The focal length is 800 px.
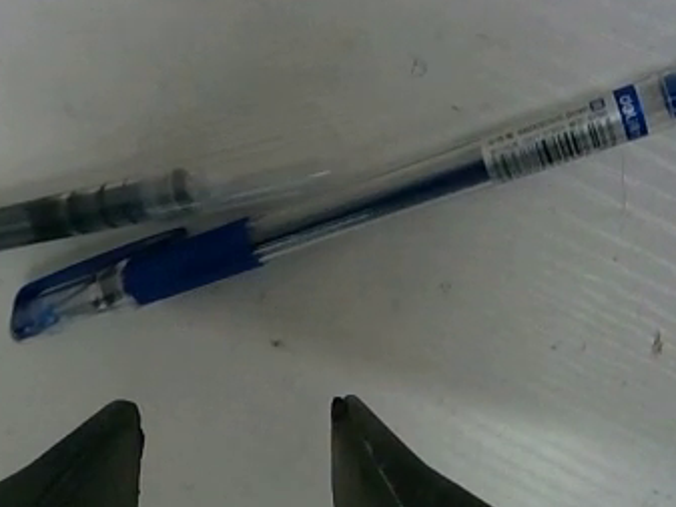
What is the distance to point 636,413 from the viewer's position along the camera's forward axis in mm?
150

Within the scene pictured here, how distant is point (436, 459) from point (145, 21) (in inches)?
4.12

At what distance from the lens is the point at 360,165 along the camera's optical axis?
15.0 centimetres

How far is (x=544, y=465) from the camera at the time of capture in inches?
6.21

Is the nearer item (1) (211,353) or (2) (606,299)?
(2) (606,299)

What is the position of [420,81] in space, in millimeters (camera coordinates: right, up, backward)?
(14, 30, -143)

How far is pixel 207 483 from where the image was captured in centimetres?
18.0

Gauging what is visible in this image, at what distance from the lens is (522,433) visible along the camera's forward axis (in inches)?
6.18

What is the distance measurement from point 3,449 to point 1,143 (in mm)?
80

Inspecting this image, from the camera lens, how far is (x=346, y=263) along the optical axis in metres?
0.16

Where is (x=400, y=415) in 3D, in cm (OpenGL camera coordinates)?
(1.3, -3.3, -16.3)

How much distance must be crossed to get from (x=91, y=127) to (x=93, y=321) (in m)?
0.04

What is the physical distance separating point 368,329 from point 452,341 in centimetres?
1.7

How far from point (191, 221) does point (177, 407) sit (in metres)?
0.04

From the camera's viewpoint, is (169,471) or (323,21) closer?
(323,21)

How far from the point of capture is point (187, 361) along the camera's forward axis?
172mm

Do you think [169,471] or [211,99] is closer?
[211,99]

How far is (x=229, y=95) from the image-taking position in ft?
0.50

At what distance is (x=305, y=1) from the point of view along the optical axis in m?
0.14

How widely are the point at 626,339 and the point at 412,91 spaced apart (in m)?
0.06

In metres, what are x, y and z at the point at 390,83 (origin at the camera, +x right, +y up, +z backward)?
(0.009, 0.030, -0.145)
